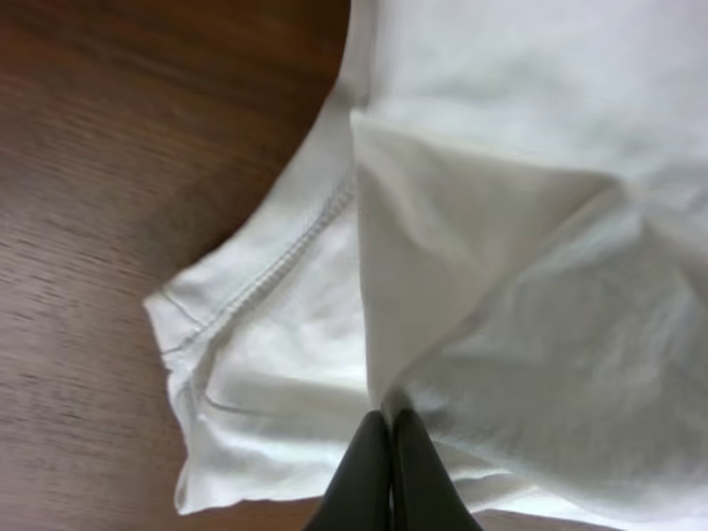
### Distance of the spot at pixel (639, 152) from the lens?
Options: 13.5 cm | 27.1 cm
13.5 cm

### How far is the spot at pixel (590, 335) located from the spot at pixel (196, 199)?
Options: 3.4 cm | 6.8 cm | 13.5 cm | 1.7 cm
13.5 cm

### What's the depth to the spot at pixel (590, 335)?
Options: 25.7 cm | 41.9 cm | 15.7 cm
15.7 cm

